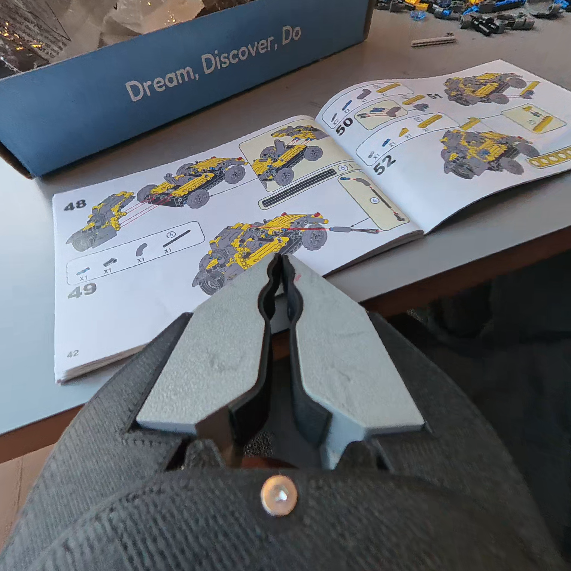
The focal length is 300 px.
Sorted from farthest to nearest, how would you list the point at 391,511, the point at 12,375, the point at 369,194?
the point at 369,194 → the point at 12,375 → the point at 391,511

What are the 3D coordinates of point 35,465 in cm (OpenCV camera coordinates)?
(-69.3, 49.9, 83.0)

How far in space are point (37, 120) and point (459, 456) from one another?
10.14 inches

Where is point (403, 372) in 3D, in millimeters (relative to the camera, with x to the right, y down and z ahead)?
(30, 22, 76)

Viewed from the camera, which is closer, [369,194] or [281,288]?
[281,288]

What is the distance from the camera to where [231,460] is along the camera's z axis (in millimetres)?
91

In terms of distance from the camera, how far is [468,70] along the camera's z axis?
252 mm

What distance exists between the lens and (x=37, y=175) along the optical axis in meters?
0.201

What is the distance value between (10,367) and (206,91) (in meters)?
0.221

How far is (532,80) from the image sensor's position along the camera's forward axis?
0.237 meters

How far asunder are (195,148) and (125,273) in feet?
0.365

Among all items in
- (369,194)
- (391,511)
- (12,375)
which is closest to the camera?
(391,511)

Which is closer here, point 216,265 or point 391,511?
point 391,511

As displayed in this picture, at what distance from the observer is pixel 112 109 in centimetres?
20.2

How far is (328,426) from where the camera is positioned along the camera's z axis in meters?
0.069

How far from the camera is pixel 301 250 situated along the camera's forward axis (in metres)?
0.159

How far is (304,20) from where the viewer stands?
24.4 cm

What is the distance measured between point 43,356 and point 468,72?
354 mm

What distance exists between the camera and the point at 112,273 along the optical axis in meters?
0.160

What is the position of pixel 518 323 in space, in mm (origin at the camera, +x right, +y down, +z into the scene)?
(180, 29, 235)

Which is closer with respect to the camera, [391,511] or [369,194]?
[391,511]

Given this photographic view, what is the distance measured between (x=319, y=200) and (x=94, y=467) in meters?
0.159

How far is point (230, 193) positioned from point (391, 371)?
5.91 inches
